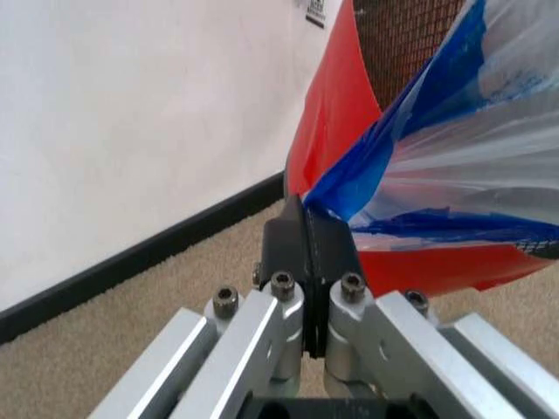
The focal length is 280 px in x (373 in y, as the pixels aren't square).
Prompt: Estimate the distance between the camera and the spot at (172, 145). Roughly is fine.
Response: 0.43 metres

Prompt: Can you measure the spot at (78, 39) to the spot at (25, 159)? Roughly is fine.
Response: 0.14 metres

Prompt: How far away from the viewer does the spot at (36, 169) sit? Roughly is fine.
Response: 0.37 metres

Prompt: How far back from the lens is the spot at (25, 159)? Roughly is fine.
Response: 0.36 metres

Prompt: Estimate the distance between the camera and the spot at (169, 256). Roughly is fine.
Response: 0.53 metres

